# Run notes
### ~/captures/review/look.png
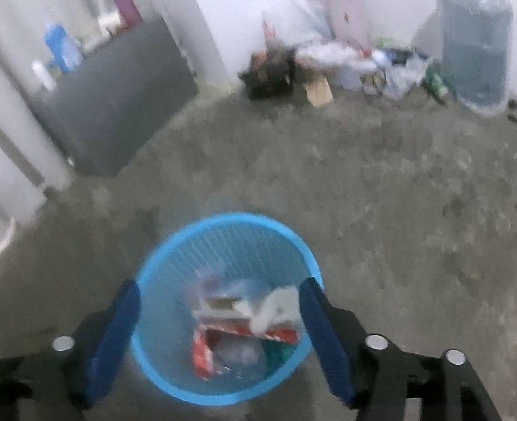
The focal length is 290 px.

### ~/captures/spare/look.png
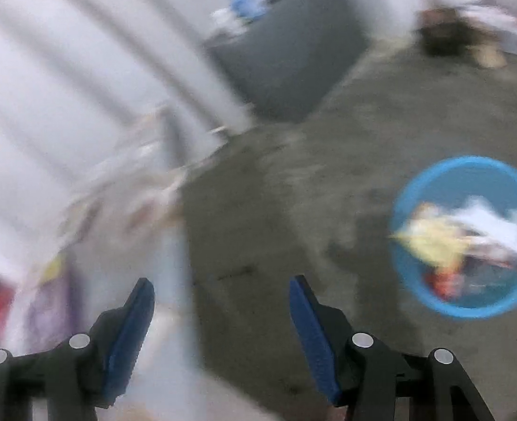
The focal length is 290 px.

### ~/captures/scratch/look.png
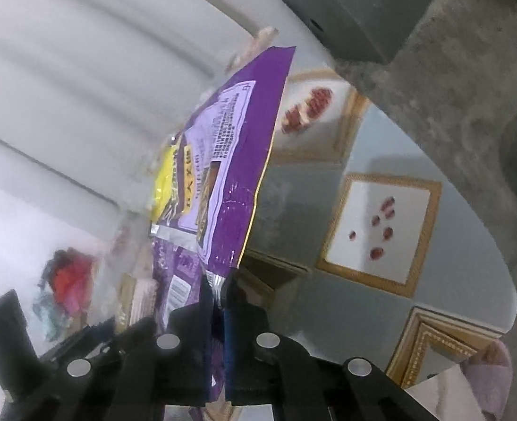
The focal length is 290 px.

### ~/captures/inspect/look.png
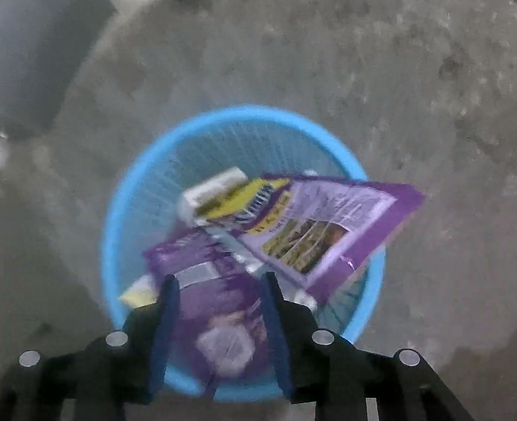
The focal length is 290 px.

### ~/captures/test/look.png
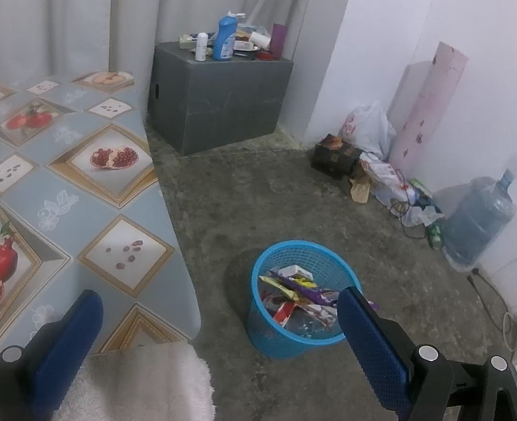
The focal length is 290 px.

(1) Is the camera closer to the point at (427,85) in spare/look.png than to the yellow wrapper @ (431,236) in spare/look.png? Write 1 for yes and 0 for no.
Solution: 0
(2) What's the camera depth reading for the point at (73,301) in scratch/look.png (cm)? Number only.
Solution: 107.1
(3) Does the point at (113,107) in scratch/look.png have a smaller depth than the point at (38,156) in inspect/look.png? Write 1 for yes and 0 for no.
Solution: 0
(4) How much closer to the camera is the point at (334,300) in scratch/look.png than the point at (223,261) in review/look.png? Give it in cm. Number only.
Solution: 30.1
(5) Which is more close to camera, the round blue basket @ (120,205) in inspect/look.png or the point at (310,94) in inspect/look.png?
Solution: round blue basket @ (120,205) in inspect/look.png
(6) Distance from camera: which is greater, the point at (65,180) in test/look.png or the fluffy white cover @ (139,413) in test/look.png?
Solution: point at (65,180) in test/look.png
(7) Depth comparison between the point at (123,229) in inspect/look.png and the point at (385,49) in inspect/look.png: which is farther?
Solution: point at (385,49) in inspect/look.png
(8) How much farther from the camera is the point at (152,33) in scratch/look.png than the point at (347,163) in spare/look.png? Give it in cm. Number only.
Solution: 17.8
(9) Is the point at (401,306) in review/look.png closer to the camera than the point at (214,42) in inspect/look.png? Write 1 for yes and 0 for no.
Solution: 1
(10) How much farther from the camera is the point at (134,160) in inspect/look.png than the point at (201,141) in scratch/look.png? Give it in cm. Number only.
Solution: 41.9
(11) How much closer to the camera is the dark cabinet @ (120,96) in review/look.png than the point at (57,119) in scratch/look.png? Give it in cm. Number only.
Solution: 21.4
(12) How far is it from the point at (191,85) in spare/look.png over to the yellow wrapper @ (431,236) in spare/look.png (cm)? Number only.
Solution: 104.0
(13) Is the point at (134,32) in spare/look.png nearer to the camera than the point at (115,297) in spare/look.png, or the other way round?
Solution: point at (115,297) in spare/look.png
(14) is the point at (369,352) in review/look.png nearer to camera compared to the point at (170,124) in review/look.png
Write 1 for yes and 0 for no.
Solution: 1
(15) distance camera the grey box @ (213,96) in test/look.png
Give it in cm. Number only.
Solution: 105.7
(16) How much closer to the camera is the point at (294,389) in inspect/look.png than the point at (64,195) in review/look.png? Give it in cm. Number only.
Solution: 92.8
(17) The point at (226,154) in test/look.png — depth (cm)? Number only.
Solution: 125.1
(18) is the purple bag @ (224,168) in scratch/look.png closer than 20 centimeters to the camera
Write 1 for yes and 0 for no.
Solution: 1
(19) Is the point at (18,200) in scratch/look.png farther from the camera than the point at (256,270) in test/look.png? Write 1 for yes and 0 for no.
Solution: 1
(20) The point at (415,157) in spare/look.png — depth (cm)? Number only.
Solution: 69.7
